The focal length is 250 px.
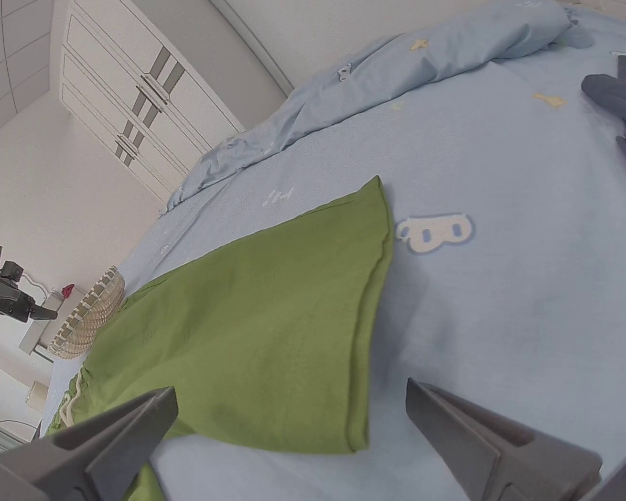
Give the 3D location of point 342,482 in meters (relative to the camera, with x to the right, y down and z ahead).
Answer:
(0.016, 0.097, 0.079)

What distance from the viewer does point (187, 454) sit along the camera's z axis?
121 mm

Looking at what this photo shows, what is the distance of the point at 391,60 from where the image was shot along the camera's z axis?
377 mm

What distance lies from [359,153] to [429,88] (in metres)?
0.190

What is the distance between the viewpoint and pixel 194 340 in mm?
202

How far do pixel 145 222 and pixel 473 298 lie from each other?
284.5 centimetres

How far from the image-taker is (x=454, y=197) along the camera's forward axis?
0.161 m

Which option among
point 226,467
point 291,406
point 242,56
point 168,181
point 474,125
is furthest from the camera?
point 168,181

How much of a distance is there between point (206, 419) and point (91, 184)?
117.11 inches

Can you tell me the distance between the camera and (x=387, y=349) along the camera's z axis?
116mm

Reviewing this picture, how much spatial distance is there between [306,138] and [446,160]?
350mm

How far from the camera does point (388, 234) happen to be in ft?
0.528

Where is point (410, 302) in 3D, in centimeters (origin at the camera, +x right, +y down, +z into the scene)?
(5.3, 2.7, 12.7)

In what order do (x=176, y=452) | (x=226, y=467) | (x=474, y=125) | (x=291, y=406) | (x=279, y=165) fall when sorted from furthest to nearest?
(x=279, y=165) → (x=474, y=125) → (x=176, y=452) → (x=226, y=467) → (x=291, y=406)

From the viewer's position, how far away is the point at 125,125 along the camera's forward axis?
1456 mm

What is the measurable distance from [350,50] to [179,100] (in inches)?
38.82

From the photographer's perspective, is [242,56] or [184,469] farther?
[242,56]

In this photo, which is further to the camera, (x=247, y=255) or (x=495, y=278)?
(x=247, y=255)

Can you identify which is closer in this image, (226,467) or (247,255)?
(226,467)

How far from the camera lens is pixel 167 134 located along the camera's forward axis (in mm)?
1420

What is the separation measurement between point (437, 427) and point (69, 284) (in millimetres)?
3564

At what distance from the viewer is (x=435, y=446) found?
6.4 cm

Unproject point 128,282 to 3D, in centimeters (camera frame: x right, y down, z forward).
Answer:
(-51.0, 8.4, 56.7)
